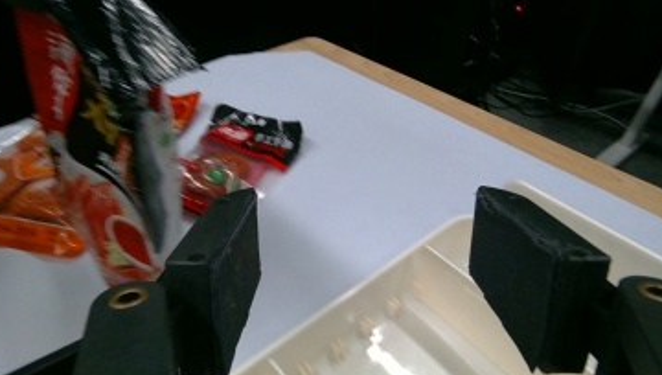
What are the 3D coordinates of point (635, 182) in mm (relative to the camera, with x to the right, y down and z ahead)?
(323, -5, 420)

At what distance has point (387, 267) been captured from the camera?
0.843 ft

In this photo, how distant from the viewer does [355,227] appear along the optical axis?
14.00 inches

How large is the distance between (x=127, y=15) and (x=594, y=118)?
6.610 feet

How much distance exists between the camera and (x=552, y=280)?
0.067 m

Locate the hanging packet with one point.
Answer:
(100,105)

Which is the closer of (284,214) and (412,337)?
(412,337)

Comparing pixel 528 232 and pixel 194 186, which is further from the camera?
pixel 194 186

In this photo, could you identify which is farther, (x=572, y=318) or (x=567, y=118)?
(x=567, y=118)

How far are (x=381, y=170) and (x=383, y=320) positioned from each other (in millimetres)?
176

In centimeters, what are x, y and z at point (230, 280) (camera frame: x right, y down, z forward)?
(-1.9, 1.7, 7.4)

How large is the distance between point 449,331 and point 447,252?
0.184 feet

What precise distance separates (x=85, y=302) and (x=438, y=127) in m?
0.392

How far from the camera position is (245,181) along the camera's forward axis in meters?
0.390

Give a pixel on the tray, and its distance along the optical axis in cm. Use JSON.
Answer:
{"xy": [385, 353], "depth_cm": 26.6}

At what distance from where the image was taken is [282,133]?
442 millimetres

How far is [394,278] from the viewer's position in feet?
0.880

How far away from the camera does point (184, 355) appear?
0.070 meters

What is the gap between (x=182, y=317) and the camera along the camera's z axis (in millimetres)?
68
